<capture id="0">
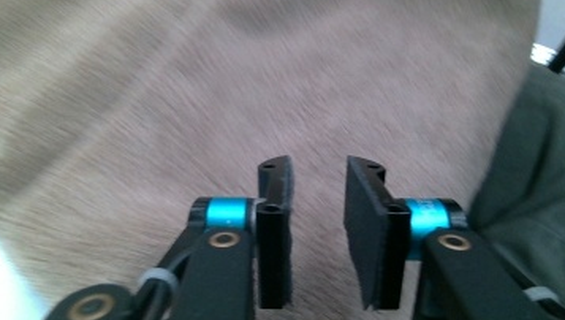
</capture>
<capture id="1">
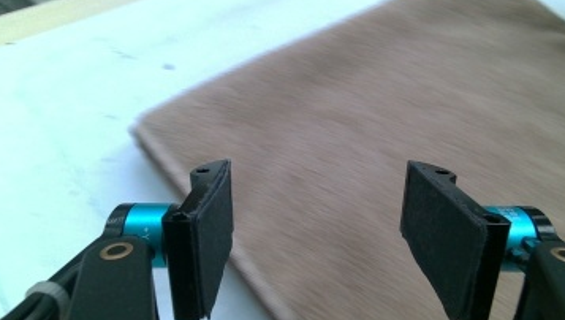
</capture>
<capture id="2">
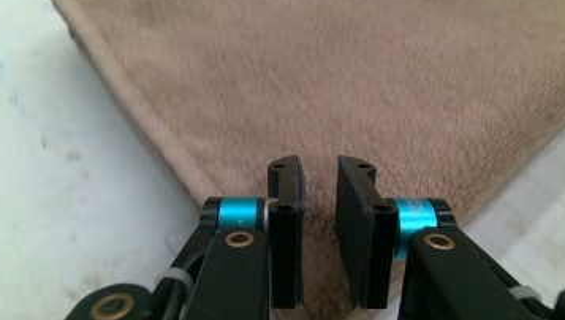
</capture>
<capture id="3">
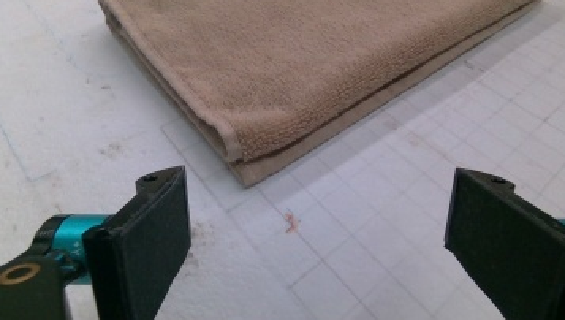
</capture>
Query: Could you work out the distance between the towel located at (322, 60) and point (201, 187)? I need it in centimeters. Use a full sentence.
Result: A string stretched from the towel located at (322, 60) to point (201, 187) would measure 10.3 cm.
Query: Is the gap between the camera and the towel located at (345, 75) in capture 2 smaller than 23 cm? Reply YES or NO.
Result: YES.
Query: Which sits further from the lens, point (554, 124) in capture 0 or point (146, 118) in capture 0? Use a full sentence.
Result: Comparing point (146, 118) in capture 0 with point (554, 124) in capture 0, the object at greater depth is point (554, 124) in capture 0.
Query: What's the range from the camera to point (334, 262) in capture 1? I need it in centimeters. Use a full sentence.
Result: From where the picture was taken, point (334, 262) in capture 1 is about 17.6 cm away.
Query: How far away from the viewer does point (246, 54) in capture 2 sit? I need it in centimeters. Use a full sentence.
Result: Seen from the camera, point (246, 54) in capture 2 lies at a depth of 14.8 cm.
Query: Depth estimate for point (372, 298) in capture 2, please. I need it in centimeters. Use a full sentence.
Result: Point (372, 298) in capture 2 lies at roughly 7.8 cm from the camera.
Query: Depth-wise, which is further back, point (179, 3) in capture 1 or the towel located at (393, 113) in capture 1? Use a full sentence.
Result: Of point (179, 3) in capture 1 and the towel located at (393, 113) in capture 1, the one sitting further away is point (179, 3) in capture 1.
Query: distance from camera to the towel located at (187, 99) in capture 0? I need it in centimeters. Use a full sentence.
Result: From the lens, the towel located at (187, 99) in capture 0 is about 19.5 cm away.
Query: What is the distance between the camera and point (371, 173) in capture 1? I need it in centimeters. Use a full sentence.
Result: The camera is separated from point (371, 173) in capture 1 by 21.2 cm.
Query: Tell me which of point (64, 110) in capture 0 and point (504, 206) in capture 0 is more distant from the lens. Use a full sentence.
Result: Of point (64, 110) in capture 0 and point (504, 206) in capture 0, the one sitting further away is point (504, 206) in capture 0.
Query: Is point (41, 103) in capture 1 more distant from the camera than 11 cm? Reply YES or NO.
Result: YES.
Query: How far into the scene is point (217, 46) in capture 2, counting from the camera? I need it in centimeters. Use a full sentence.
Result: The camera is separated from point (217, 46) in capture 2 by 14.8 cm.
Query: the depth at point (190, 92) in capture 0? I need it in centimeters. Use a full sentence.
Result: Relative to the camera, point (190, 92) in capture 0 sits at a depth of 19.8 cm.
